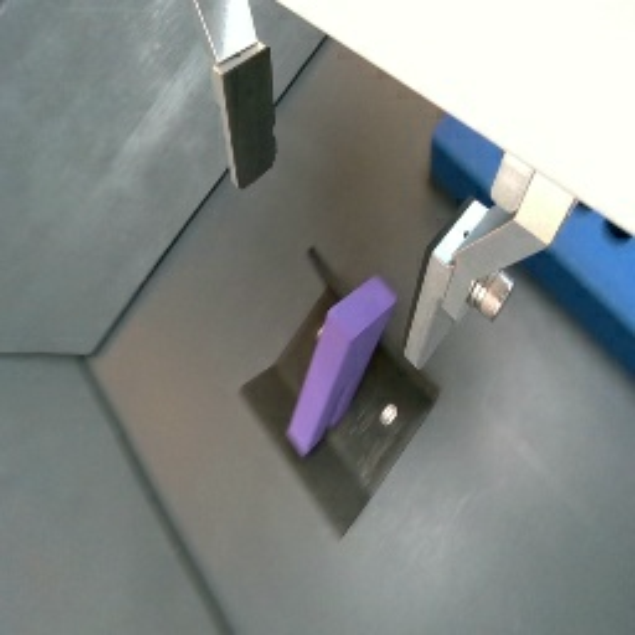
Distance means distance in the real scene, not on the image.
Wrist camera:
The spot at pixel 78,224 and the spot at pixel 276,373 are 23cm apart.
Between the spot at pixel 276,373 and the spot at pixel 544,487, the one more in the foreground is the spot at pixel 544,487.
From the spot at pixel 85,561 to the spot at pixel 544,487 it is 36cm.
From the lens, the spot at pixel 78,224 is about 38cm away.
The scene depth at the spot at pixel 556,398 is 29cm.
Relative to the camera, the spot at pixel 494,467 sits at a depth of 30cm.
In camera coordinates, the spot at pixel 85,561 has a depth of 31cm.
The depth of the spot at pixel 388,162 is 37cm.
